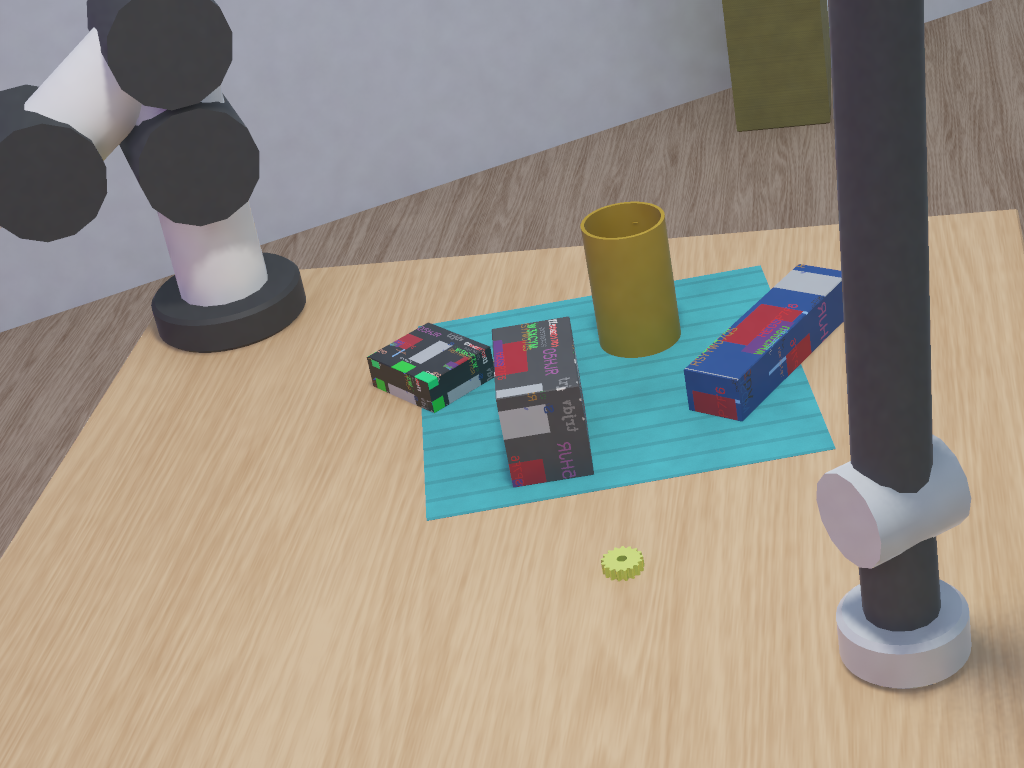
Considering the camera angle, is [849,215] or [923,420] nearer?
[849,215]

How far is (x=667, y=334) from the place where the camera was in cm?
161.5

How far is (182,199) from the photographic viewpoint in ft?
5.53

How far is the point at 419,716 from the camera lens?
1.25 metres

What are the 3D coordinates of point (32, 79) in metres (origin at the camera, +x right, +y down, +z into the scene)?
(-0.933, -0.593, 3.697)

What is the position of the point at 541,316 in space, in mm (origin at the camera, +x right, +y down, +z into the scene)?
(27, -61, 1711)

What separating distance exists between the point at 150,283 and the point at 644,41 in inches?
47.71

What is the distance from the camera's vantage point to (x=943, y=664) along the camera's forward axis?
1.19 meters

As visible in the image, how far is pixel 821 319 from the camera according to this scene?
157.7 cm

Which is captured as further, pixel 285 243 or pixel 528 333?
pixel 285 243

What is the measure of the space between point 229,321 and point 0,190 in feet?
0.77

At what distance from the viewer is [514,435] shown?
1.45 m

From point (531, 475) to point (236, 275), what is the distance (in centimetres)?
42.8

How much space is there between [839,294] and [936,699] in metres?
0.49

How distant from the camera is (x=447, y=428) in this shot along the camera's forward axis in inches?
61.71

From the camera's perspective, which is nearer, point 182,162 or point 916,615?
point 916,615

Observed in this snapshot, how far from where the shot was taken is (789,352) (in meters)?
1.54
